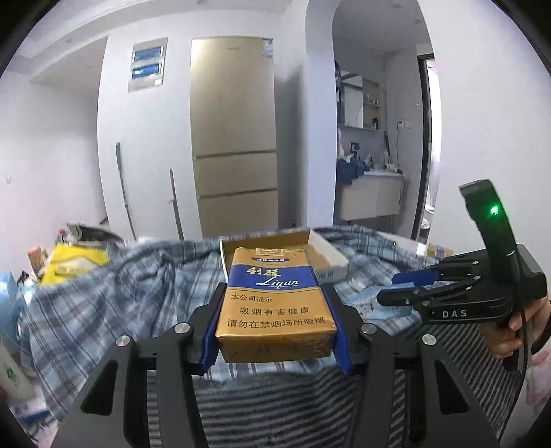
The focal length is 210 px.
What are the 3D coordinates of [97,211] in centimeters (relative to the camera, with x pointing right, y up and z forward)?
(-260.0, 31.7, 227.9)

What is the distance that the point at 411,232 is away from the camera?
76.30 inches

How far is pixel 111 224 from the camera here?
1.514 metres

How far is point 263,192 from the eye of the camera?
1.348 m

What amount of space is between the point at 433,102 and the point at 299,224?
186.5 centimetres

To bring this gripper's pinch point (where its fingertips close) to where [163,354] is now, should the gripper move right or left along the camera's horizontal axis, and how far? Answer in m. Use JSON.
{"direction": "left", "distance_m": 0.038}

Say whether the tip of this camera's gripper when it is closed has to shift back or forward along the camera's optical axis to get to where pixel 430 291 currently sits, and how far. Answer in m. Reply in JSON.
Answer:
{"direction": "forward", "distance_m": 0.019}

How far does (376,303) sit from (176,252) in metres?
0.444

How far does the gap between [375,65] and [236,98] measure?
183.4cm

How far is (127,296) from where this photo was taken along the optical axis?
341 millimetres

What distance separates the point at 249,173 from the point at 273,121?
0.369 m

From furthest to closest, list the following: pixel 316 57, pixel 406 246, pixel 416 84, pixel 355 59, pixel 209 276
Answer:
pixel 355 59, pixel 416 84, pixel 316 57, pixel 406 246, pixel 209 276

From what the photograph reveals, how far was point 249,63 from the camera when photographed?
99.6 centimetres

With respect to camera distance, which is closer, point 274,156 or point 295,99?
point 274,156

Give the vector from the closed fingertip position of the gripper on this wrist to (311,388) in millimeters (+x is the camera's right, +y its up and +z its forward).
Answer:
(39, -131, 48)

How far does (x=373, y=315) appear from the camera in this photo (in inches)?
8.21

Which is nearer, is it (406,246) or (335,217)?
(406,246)

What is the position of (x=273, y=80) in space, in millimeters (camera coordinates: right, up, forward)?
(-9, 959, 1085)

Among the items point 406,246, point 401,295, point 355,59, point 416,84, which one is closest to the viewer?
point 401,295

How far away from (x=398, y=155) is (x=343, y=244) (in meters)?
1.969

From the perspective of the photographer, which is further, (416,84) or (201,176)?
(416,84)

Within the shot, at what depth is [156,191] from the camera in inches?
61.62

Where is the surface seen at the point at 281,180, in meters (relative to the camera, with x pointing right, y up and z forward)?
(0.060, 0.459, 1.837)

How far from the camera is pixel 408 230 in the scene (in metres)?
1.964

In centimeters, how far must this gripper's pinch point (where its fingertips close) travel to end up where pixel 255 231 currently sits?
130.6

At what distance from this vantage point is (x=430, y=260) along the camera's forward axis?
0.459 meters

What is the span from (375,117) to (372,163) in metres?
0.523
